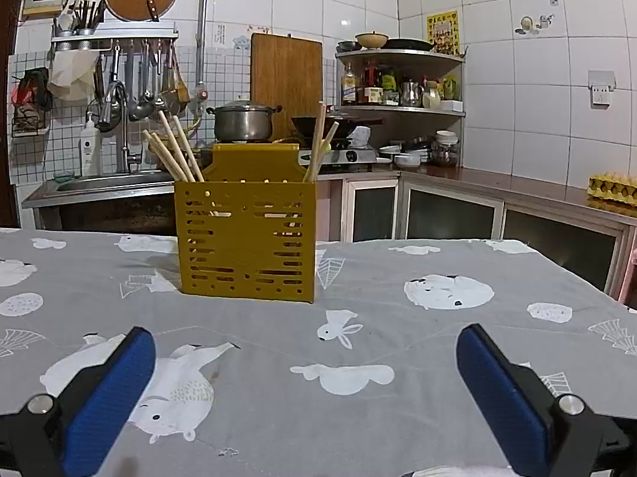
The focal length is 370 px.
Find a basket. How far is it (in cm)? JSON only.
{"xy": [244, 225], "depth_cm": 38.3}
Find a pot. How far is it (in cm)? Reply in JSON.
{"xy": [241, 120], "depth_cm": 142.5}
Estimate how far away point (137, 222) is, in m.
1.186
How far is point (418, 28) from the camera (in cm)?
209.2
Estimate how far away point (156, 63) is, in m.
1.495
